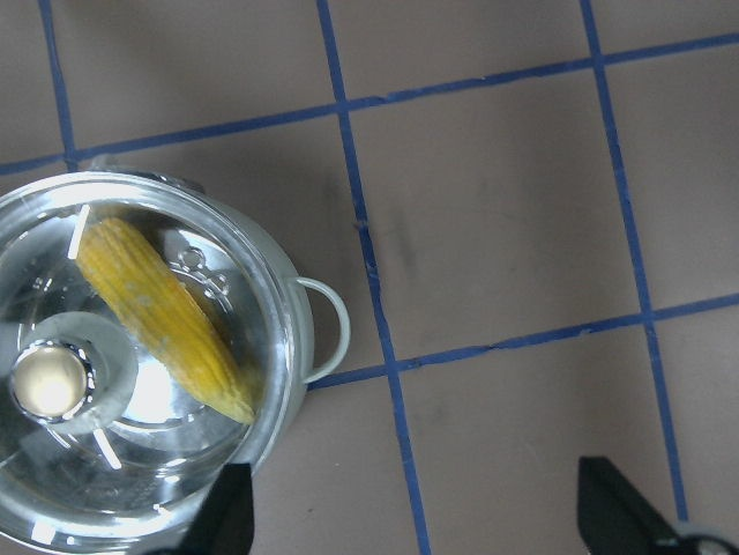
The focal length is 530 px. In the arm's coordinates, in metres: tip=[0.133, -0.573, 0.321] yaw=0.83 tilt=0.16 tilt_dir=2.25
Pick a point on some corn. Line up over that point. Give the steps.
Corn: at (119, 263)
Where the gripper would land: (378, 367)
Offset right in the picture ≈ -0.185 m
Offset up in the picture ≈ 0.085 m
Picture right, in the arm's axes = (cos(yaw), sin(yaw)) = (cos(0.83), sin(0.83)) = (0.675, 0.738)
Picture up, in the arm's axes = (-sin(yaw), cos(yaw)) = (-0.738, 0.675)
Move = offset right * picture right + offset up * picture up = -0.185 * (0.675, 0.738) + 0.085 * (-0.738, 0.675) = (-0.188, -0.079) m
New position = tip + move = (0.133, -0.573) + (-0.188, -0.079) = (-0.055, -0.652) m
Distance to move = sqrt((-0.188)^2 + (-0.079)^2) = 0.204 m
Lined up before moving (within 0.02 m)? 0.204 >= 0.02, so no
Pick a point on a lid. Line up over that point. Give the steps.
Lid: at (144, 338)
Where the gripper would land: (378, 367)
Offset right in the picture ≈ -0.169 m
Offset up in the picture ≈ 0.032 m
Picture right, in the arm's axes = (cos(yaw), sin(yaw)) = (cos(0.83), sin(0.83)) = (0.675, 0.738)
Picture up, in the arm's axes = (-sin(yaw), cos(yaw)) = (-0.738, 0.675)
Move = offset right * picture right + offset up * picture up = -0.169 * (0.675, 0.738) + 0.032 * (-0.738, 0.675) = (-0.138, -0.103) m
New position = tip + move = (0.133, -0.573) + (-0.138, -0.103) = (-0.005, -0.676) m
Distance to move = sqrt((-0.138)^2 + (-0.103)^2) = 0.172 m
Lined up before moving (within 0.02 m)? 0.172 >= 0.02, so no
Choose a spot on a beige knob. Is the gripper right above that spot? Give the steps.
Beige knob: at (50, 378)
Where the gripper would land: (378, 367)
Offset right in the picture ≈ -0.177 m
Offset up in the picture ≈ 0.017 m (measured parallel to the ground, though from here the point appears below the landing spot)
Picture right, in the arm's axes = (cos(yaw), sin(yaw)) = (cos(0.83), sin(0.83)) = (0.675, 0.738)
Picture up, in the arm's axes = (-sin(yaw), cos(yaw)) = (-0.738, 0.675)
Move = offset right * picture right + offset up * picture up = -0.177 * (0.675, 0.738) + 0.017 * (-0.738, 0.675) = (-0.132, -0.119) m
New position = tip + move = (0.133, -0.573) + (-0.132, -0.119) = (0.001, -0.692) m
Distance to move = sqrt((-0.132)^2 + (-0.119)^2) = 0.178 m
Lined up (within 0.02 m)? 0.178 >= 0.02, so no
